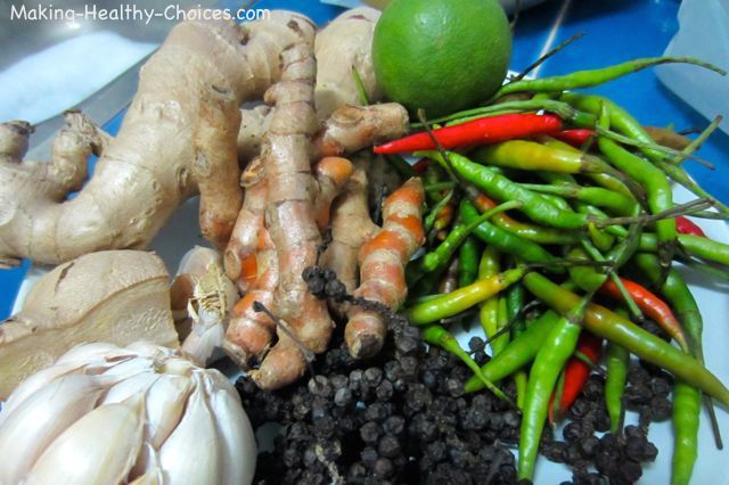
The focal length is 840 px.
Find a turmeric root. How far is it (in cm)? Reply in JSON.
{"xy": [292, 218], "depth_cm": 23.2}
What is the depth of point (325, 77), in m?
0.292
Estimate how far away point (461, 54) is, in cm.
25.7
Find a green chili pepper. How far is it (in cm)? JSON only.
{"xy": [596, 76], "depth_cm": 27.0}
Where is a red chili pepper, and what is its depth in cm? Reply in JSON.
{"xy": [475, 132], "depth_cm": 26.1}
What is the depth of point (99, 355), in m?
0.219
